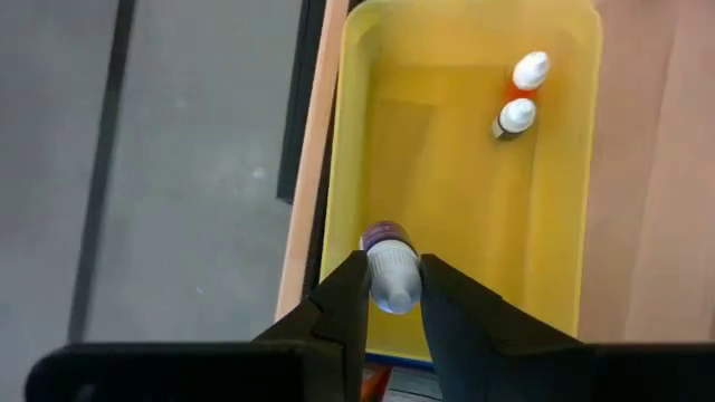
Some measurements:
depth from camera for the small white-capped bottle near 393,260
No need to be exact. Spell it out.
eleven centimetres
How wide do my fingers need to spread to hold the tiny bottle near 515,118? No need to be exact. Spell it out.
two centimetres
